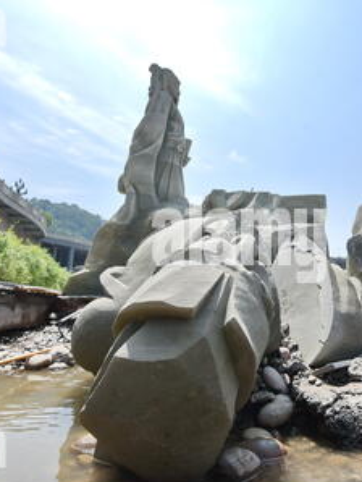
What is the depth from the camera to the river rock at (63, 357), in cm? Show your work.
Opposite edges: (49, 354), (71, 354)
Real size parallel to the image plane ≈ 21.2 cm
Apparent size = 71 − 49 = 22 px
Focal length ≈ 400 px
Depth = focal length × real size / apparent size = 400 × 21.2 / 22 = 385.5 cm
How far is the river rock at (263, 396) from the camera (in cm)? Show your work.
Opposite edges: (250, 398), (274, 395)
Real size parallel to the image plane ≈ 13.5 cm
Apparent size = √((274 − 250)² + (398 − 395)²) = 24 px
Depth = focal length × real size / apparent size = 400 × 13.5 / 24 = 225.0 cm
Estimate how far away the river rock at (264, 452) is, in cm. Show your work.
Opposite edges: (241, 443), (285, 453)
Real size parallel to the image plane ≈ 20.3 cm
Apparent size = √((285 − 241)² + (453 − 443)²) = 45 px
Depth = focal length × real size / apparent size = 400 × 20.3 / 45 = 180.4 cm
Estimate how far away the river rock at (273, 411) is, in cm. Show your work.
Opposite edges: (260, 425), (291, 398)
Real size parallel to the image plane ≈ 21.8 cm
Apparent size = √((291 − 260)² + (425 − 398)²) = 41 px
Depth = focal length × real size / apparent size = 400 × 21.8 / 41 = 212.7 cm
